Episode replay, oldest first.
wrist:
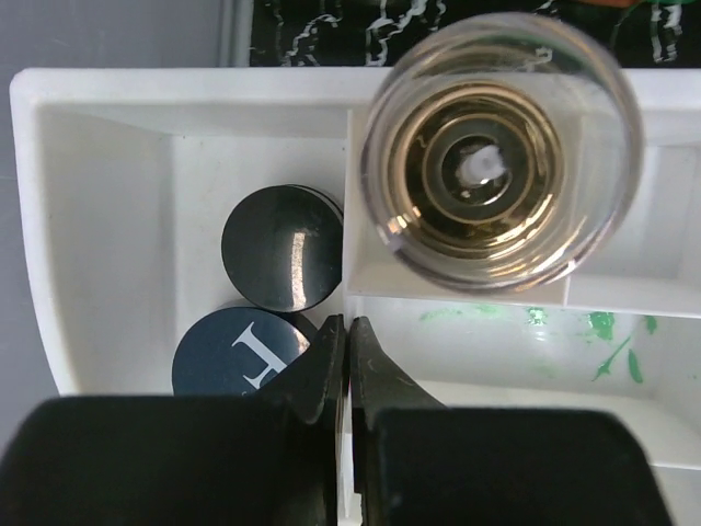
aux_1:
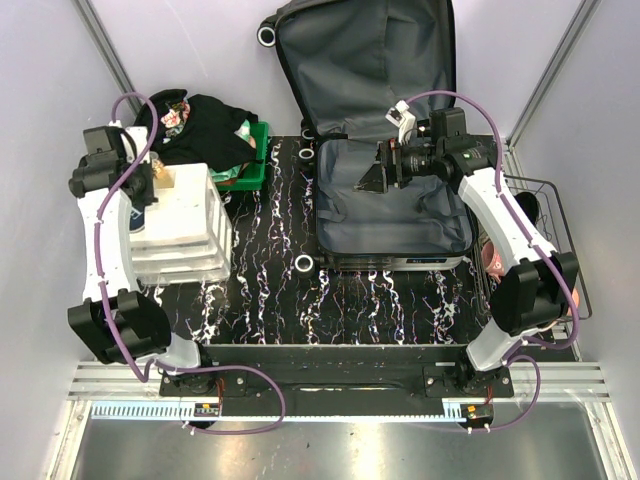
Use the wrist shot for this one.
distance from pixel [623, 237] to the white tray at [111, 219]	21.4 cm
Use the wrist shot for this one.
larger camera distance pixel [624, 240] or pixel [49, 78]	Pixel [624, 240]
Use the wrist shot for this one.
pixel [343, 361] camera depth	10.7 cm
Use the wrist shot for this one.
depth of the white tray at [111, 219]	17.9 cm
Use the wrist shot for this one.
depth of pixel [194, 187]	19.9 cm
